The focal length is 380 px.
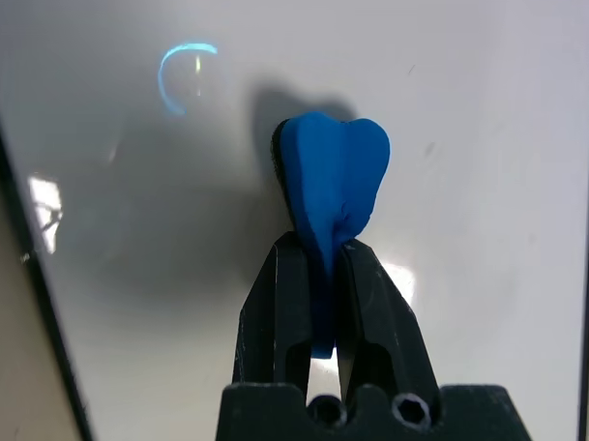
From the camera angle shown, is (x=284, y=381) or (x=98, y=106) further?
(x=98, y=106)

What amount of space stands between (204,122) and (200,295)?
2.29 inches

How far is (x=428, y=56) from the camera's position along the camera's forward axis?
13.0 centimetres

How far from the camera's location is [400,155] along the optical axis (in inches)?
5.36

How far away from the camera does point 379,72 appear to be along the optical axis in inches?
5.04

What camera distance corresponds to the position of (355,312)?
88 mm

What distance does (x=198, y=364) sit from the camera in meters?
0.14

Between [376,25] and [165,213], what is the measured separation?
0.304 ft

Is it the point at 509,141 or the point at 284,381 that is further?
the point at 509,141

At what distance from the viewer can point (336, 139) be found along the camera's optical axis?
0.11m

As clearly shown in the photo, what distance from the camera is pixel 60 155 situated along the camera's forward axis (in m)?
0.11

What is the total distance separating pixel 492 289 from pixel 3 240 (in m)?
0.17

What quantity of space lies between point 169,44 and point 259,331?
0.09 metres

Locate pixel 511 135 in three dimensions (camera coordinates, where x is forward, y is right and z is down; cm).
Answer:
(14.4, 8.2, -3.2)

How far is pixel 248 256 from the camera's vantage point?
133mm

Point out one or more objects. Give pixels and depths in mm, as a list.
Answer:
- eraser (332, 172): 112 mm

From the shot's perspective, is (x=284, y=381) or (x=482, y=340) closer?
(x=284, y=381)

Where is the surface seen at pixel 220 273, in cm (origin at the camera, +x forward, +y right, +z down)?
(13.1, -2.5, 1.8)
